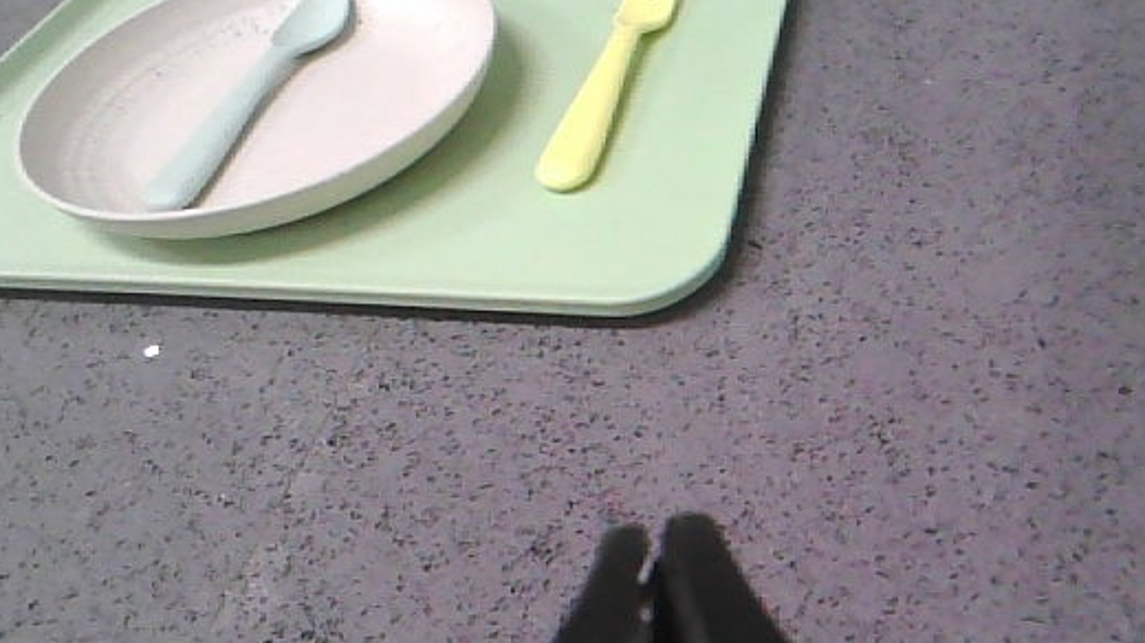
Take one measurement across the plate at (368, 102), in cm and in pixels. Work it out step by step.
Actual span ≈ 19.2 cm
Edges: (25, 182), (494, 14)
Span in the image = sqrt((494 - 25)^2 + (182 - 14)^2) = 498 px
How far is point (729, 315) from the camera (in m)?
0.35
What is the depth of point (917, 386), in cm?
31.4
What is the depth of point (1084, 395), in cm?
30.4
